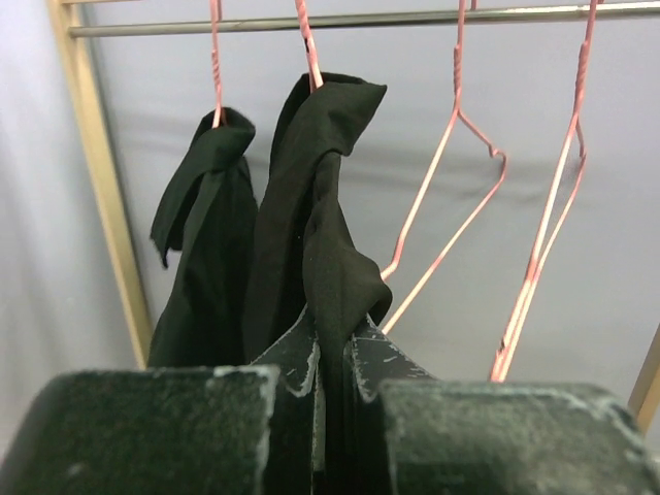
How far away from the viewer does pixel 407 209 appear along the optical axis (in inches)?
21.33

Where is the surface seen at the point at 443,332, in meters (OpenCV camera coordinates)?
(0.159, 0.124, 0.590)

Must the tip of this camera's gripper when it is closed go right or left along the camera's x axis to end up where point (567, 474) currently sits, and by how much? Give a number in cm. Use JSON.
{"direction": "right", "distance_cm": 1.6}

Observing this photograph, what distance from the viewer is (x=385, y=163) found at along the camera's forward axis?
20.75 inches

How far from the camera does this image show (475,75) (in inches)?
18.41

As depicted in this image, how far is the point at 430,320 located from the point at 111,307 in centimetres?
51.5

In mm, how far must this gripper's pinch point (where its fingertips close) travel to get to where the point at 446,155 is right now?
406

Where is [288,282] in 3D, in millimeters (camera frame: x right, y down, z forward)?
(-17, 12, 147)

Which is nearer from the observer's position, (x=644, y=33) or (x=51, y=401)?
(x=51, y=401)

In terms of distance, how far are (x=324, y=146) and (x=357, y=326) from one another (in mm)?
75

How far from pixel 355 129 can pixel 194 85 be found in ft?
1.517

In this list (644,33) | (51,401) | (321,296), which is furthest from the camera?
(644,33)

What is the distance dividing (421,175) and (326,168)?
400 mm

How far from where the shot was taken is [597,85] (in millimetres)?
441

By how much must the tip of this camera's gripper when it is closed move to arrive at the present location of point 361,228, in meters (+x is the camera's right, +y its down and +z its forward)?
(0.036, -0.047, 0.416)

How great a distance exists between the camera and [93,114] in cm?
44.3

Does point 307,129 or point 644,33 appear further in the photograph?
point 644,33

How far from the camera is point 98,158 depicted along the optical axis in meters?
0.458

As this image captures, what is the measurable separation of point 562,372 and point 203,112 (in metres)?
0.631

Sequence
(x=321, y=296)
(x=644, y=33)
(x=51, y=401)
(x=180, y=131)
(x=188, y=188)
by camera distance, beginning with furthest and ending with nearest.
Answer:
1. (x=180, y=131)
2. (x=644, y=33)
3. (x=188, y=188)
4. (x=321, y=296)
5. (x=51, y=401)

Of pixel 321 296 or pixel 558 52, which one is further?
pixel 558 52

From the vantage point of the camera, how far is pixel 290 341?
0.311ft

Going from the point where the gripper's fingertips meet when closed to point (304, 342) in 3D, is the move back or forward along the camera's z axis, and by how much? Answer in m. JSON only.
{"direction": "back", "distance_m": 0.056}

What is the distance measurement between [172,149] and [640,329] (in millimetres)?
697

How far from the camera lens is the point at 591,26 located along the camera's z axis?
0.269 metres

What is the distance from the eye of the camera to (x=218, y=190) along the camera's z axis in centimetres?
29.4

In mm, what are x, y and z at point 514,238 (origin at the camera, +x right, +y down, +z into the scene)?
(233, -12, 523)
